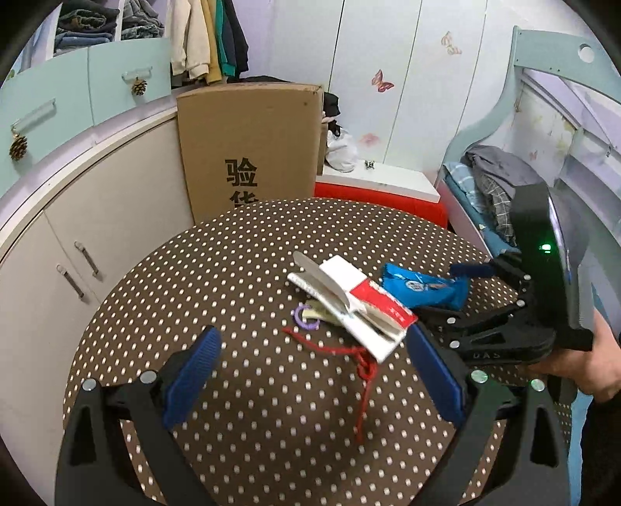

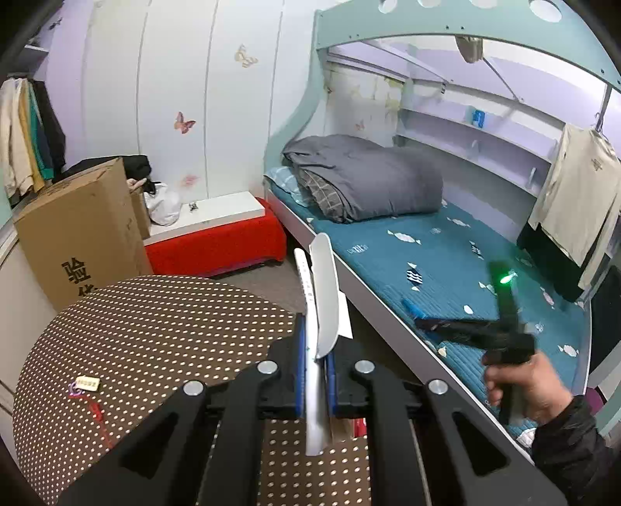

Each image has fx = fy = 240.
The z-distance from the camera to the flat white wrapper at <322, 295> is 10.8 cm.
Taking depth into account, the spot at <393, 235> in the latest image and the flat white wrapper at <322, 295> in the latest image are 107.1 cm apart.
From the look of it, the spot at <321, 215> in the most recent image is 116.6 cm from the camera.
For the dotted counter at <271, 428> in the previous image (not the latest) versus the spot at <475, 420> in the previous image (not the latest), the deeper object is the dotted counter at <271, 428> in the previous image (not the latest).
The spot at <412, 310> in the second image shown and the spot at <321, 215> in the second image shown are 65.0 cm apart.
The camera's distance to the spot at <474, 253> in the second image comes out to 104.4 cm.
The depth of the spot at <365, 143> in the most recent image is 148.0 cm.
